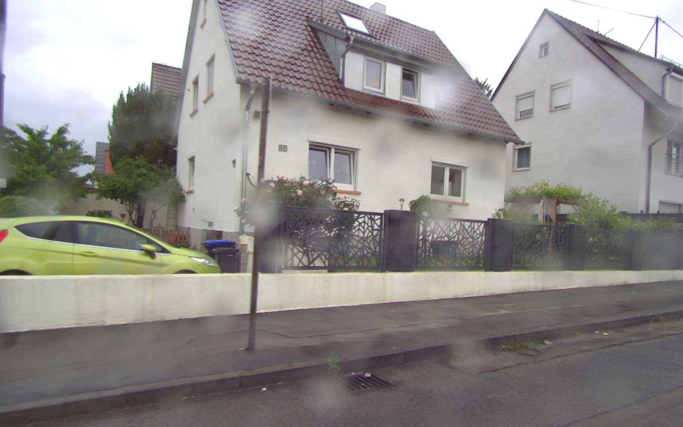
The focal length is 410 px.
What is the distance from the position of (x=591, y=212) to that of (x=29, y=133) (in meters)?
20.2

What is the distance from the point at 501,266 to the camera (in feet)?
30.2

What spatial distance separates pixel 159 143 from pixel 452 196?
40.3 ft

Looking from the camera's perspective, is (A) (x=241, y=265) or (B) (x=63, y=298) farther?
(A) (x=241, y=265)

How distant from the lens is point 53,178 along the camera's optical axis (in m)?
15.3

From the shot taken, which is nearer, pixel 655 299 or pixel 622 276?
pixel 655 299

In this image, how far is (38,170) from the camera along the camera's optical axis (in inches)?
553

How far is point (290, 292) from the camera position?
21.6ft

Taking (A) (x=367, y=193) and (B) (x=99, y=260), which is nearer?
(B) (x=99, y=260)

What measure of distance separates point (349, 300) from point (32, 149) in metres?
14.6

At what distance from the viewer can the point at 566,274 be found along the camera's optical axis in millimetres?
10344

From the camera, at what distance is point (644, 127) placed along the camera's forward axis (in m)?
19.4

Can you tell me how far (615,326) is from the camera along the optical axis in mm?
7183

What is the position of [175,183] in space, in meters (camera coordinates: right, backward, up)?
(-6.32, -15.43, 1.09)

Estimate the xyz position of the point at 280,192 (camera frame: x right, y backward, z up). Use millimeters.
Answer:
(-1163, -7752, 385)

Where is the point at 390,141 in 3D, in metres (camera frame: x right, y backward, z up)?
(1.46, -12.67, 2.09)

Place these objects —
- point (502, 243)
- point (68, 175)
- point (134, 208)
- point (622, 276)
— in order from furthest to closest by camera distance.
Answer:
point (134, 208), point (68, 175), point (622, 276), point (502, 243)

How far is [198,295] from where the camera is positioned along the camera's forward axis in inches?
229

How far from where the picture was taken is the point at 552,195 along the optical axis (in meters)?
17.6

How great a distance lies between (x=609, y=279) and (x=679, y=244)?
12.8 ft

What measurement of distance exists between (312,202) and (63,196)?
39.9 feet

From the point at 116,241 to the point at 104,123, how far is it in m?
12.6

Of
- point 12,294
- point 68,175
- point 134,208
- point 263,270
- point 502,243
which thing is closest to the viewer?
point 12,294
